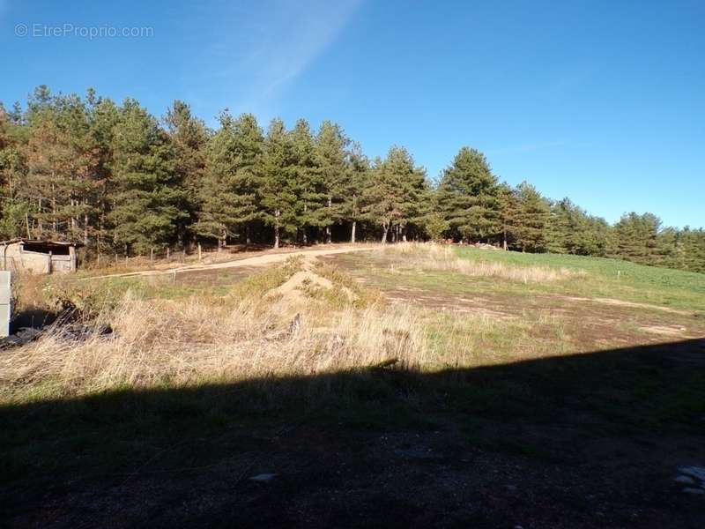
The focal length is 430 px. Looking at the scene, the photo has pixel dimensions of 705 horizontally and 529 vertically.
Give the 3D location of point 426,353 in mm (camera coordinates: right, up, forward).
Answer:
(1421, -1690, 8117)

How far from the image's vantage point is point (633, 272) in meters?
36.0

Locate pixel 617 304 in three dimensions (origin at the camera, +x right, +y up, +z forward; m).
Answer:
(11.97, -1.81, 19.23)

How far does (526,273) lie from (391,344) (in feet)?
70.9

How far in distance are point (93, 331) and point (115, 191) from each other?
105 feet

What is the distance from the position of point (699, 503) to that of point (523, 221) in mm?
65337

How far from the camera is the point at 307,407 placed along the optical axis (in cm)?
571

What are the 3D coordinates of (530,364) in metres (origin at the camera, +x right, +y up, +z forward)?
(3.68, -2.06, 8.77)

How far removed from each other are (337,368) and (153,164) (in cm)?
3191

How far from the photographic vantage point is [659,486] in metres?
4.02

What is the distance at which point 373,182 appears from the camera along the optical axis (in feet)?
168

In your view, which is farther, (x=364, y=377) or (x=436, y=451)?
(x=364, y=377)

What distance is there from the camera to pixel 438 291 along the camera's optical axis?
66.3ft

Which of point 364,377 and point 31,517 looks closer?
point 31,517

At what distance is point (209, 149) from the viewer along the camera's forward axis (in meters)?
42.8

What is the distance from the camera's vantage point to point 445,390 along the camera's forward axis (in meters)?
6.84

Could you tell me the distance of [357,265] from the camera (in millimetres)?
31469

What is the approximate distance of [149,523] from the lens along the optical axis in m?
3.13

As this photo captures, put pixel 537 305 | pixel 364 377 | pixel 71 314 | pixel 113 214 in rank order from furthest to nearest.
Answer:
1. pixel 113 214
2. pixel 537 305
3. pixel 71 314
4. pixel 364 377

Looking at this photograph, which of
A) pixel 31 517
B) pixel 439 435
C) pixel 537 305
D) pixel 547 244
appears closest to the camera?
pixel 31 517

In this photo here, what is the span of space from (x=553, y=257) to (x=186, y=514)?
5019 centimetres

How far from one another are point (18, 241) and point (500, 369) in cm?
2767

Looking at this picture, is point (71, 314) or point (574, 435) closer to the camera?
point (574, 435)
